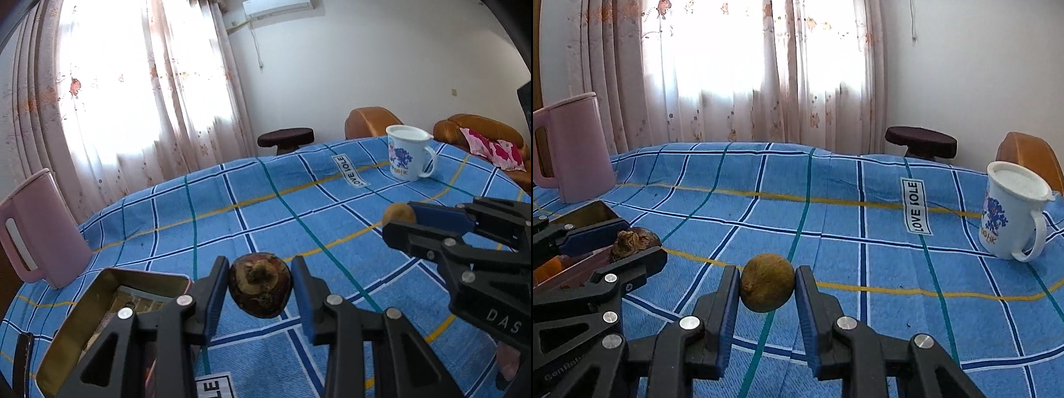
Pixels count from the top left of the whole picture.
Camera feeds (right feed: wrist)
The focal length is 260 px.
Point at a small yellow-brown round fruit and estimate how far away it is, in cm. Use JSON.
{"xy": [767, 288], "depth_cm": 10.8}
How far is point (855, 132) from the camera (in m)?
1.976
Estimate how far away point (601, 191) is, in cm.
46.5
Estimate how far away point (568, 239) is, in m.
0.132
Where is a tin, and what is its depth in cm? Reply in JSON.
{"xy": [588, 216], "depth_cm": 31.1}
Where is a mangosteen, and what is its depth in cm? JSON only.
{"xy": [636, 243], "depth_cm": 15.4}
